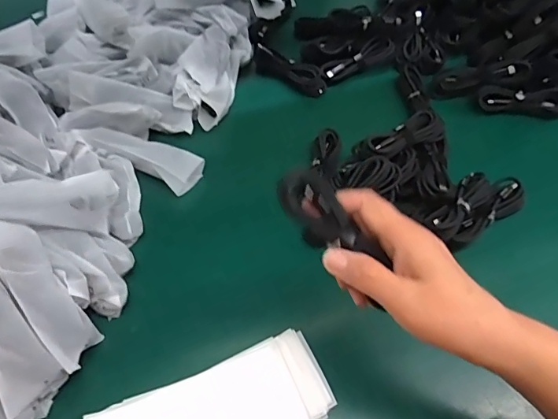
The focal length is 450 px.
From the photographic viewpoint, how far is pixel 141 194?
48.6cm

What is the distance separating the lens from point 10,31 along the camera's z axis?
516 millimetres

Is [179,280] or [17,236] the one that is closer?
[17,236]

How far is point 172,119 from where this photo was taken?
540 millimetres

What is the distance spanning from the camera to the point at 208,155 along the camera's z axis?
54.6 centimetres

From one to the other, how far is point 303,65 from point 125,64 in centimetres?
23.1

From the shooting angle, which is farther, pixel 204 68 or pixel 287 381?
pixel 204 68

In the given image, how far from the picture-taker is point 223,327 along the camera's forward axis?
19.46 inches

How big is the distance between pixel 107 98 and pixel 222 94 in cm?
13.9

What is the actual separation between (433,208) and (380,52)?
25.3 centimetres

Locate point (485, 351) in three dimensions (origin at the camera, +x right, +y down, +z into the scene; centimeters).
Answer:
(11.9, 8.2, 26.8)

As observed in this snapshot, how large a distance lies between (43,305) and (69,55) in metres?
0.319

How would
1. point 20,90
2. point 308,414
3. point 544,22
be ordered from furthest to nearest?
point 544,22 > point 20,90 > point 308,414

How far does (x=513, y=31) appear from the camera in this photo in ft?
1.980

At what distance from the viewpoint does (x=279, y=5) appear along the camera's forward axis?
633 mm

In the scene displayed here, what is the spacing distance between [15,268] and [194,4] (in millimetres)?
437

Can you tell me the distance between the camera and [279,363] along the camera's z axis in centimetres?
37.5

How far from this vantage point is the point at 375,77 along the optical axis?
2.048 feet

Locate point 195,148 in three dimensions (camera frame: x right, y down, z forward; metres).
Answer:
(-0.103, -0.075, 0.543)

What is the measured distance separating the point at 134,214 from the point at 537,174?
0.528 meters

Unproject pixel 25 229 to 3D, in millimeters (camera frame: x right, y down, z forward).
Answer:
(-224, 18, 381)

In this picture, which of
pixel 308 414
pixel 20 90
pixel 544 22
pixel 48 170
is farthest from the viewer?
pixel 544 22
